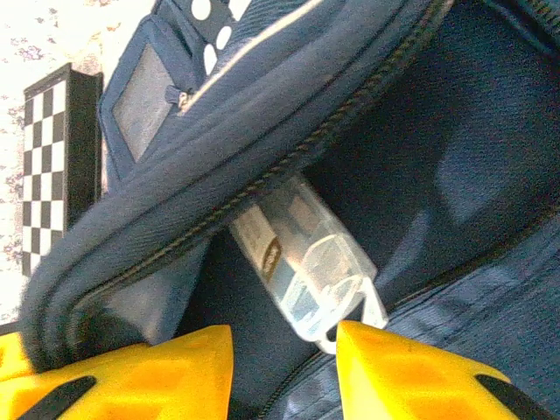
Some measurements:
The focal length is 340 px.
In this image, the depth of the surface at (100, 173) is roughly 0.469 m.
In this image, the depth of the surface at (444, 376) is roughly 0.063 m.
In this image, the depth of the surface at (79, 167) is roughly 0.449 m.
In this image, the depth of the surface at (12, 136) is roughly 0.570 m.
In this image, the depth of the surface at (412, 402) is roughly 0.057 m.
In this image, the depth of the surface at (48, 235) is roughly 0.475 m.
